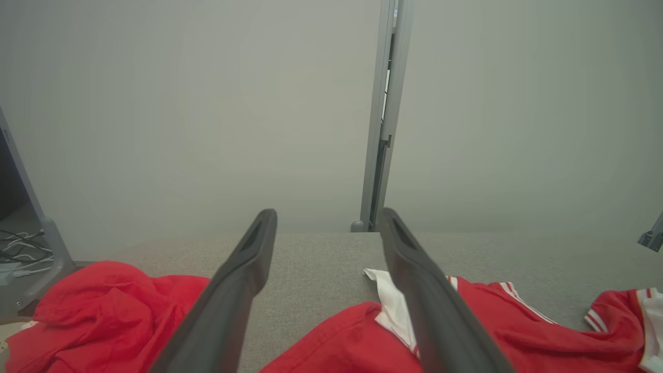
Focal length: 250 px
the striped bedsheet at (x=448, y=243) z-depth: Not visible
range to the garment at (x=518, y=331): 10.0 inches
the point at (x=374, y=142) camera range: 27.0 inches
